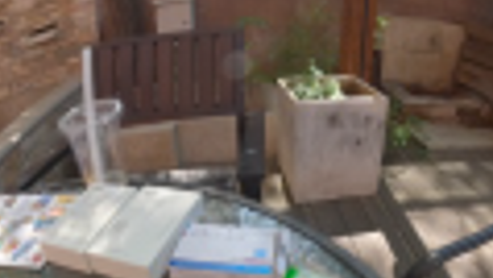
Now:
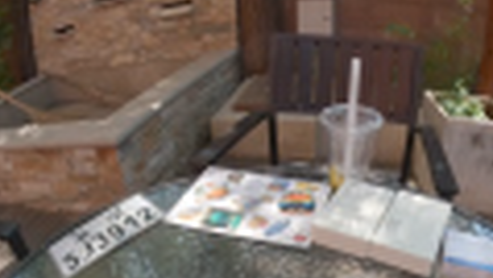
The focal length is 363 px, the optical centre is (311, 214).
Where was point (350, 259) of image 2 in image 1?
[82, 275]
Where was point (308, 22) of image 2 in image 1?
[168, 29]
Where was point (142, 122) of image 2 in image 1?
[3, 157]
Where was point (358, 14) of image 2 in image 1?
[218, 14]
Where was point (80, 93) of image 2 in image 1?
out of view
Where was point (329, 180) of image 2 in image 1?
[87, 188]
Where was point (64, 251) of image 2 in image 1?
out of view
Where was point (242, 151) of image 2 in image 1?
hidden
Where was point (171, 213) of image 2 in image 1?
out of view
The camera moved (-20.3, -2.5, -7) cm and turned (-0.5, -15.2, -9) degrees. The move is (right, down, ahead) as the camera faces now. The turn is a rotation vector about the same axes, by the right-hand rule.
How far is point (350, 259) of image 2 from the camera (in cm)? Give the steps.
In image 1: (82, 275)
Lens distortion: too large to triangulate
Depth ≈ 43.0 cm
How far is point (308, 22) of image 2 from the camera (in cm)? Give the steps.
In image 1: (168, 29)
Lens distortion: too large to triangulate
Depth ≈ 282.0 cm
